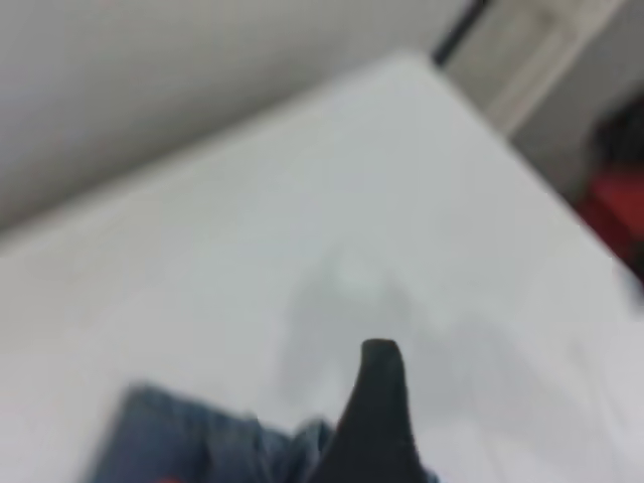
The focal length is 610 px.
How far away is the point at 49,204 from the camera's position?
0.56m

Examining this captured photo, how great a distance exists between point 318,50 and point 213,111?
16.9cm

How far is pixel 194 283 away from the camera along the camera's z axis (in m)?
0.43

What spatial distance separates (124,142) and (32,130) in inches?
4.38

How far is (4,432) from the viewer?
0.34 m

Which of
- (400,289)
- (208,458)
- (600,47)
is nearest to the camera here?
(208,458)

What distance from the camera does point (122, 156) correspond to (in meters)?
0.59

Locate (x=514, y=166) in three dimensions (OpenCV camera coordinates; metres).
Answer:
(0.197, -0.088, 0.658)

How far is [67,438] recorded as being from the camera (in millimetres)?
345

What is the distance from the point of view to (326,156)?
549 mm

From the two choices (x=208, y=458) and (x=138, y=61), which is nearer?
(x=208, y=458)

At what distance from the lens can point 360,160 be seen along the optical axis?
56.4 cm

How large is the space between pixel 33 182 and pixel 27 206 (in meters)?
0.03

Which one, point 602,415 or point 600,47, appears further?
point 600,47

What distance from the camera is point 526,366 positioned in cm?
51.3

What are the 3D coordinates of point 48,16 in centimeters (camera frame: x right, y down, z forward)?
(-18.2, -15.1, 40.5)

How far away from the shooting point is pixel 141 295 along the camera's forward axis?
40.7 centimetres

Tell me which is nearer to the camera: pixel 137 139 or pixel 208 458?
pixel 208 458

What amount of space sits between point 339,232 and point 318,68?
1.189ft

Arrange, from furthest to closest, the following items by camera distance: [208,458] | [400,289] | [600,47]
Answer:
[600,47] → [400,289] → [208,458]

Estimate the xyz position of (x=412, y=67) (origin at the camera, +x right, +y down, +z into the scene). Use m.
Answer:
(0.091, -0.199, 0.678)

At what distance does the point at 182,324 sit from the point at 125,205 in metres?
0.10

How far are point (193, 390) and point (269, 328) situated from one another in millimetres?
70
